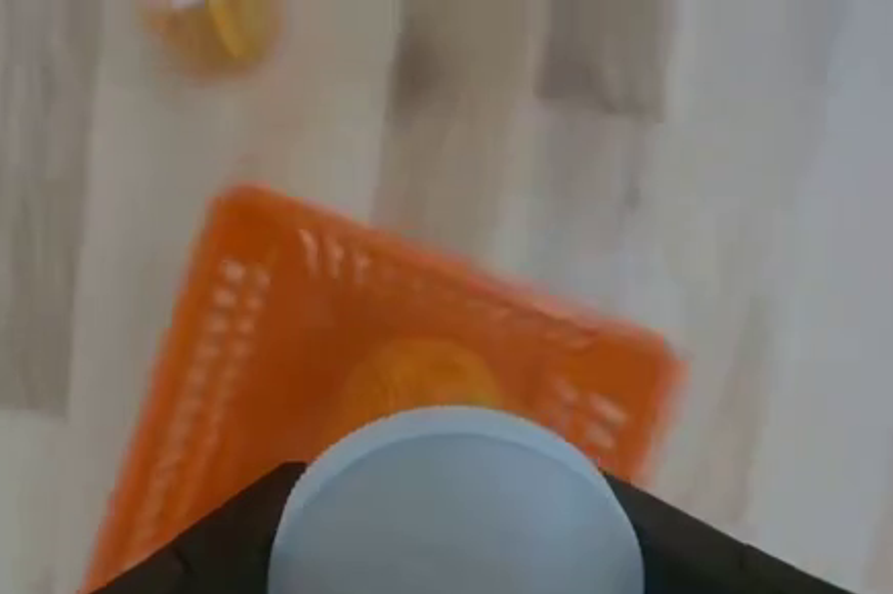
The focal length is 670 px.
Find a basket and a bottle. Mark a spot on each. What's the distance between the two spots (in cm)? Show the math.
Basket: at (312, 287), depth: about 20.1 cm
Bottle: at (238, 33), depth: about 18.8 cm
Offset in the image plane: about 7.4 cm
Depth offset = 20.1 - 18.8 = 1.3 cm
Straight-line distance = sqrt(offset in the image plane^2 + depth offset^2) = sqrt(7.4^2 + 1.3^2) = 7.5 cm
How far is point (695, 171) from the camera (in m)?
0.20
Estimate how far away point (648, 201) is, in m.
0.20
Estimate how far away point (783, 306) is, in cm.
20.5
